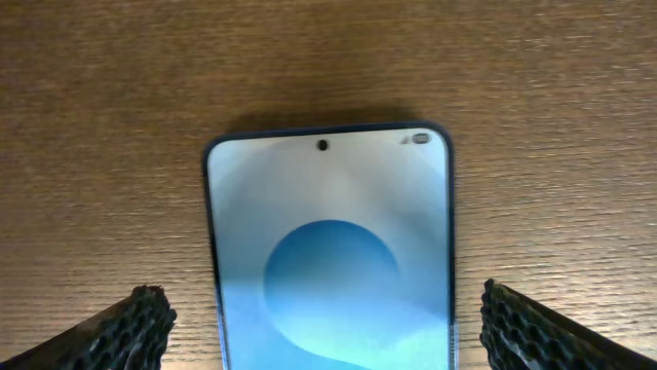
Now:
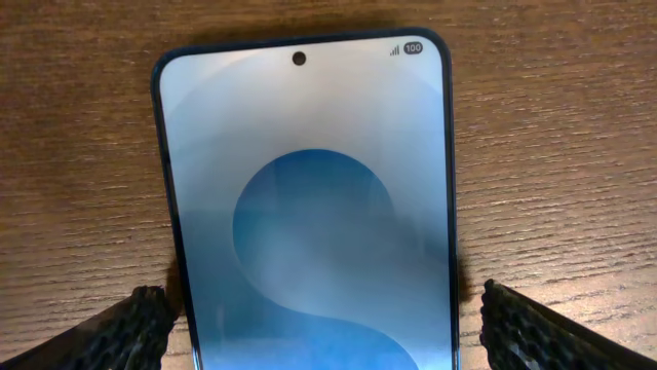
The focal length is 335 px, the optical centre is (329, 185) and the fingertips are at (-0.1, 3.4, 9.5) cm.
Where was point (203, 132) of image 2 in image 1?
[244, 202]
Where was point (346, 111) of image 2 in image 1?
[361, 189]
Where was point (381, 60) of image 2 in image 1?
[392, 147]
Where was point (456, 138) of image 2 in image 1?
[464, 209]
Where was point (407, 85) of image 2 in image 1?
[416, 170]
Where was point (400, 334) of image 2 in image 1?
out of view
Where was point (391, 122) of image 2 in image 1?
[399, 200]
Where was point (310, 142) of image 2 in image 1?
[330, 214]
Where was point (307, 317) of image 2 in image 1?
[324, 358]
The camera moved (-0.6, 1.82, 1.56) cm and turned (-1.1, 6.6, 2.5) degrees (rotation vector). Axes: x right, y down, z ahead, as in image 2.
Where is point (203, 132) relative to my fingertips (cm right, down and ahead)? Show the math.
Same point in image 1: (244, 202)
Lens distortion: small
Without the rotation = (244, 202) rotated by (1.1, -6.6, -2.5) degrees = (202, 201)
Shift in y = 201 − 132 = 69 px
Pixels from centre = 201 − 185 = 16 px
Depth = (focal length × move down − pixels from centre × move ahead) / shift = (335 × 1.82 − 16 × 1.56) / 69 = (609.7 − 24.96) / 69 = 584.74 / 69 = 8.5 cm
Right of the camera = (x − centre x) × depth / focal length = (203 − 329) × 8.5 / 335 = -3.2 cm
Down from the camera = (y − centre y) × depth / focal length = (132 − 185) × 8.5 / 335 = -1.3 cm
Offset = (right, down, depth) − fingertips = (-3.2, -1.3, 8.5) − (-0.1, 3.4, 9.5) = (-3.1, -4.7, -1.0) cm
Between the fingers? no
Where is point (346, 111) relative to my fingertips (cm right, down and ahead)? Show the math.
Same point in image 1: (361, 189)
Lens distortion: small
Without the rotation = (361, 189) rotated by (1.1, -6.6, -2.5) degrees = (322, 182)
Shift in y = 182 − 111 = 71 px
Pixels from centre = 182 − 185 = -3 px
Depth = (focal length × move down − pixels from centre × move ahead) / shift = (335 × 1.82 − (-3) × 1.56) / 71 = (609.7 − (-4.68)) / 71 = 614.38 / 71 = 8.7 cm
Right of the camera = (x − centre x) × depth / focal length = (346 − 329) × 8.7 / 335 = 0.4 cm
Down from the camera = (y − centre y) × depth / focal length = (111 − 185) × 8.7 / 335 = -1.9 cm
Offset = (right, down, depth) − fingertips = (0.4, -1.9, 8.7) − (-0.1, 3.4, 9.5) = (0.5, -5.3, -0.8) cm
Between the fingers? no
